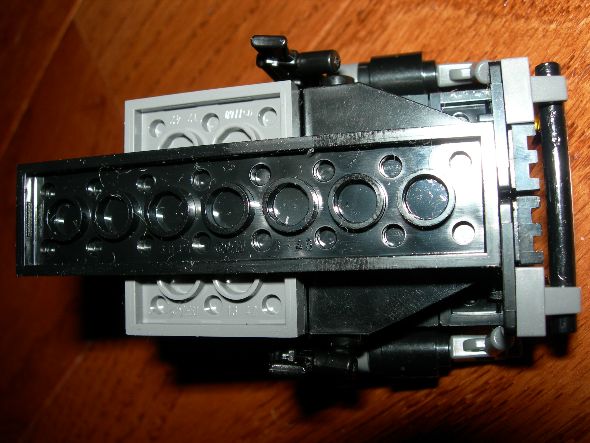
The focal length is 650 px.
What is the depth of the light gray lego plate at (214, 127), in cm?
8.5
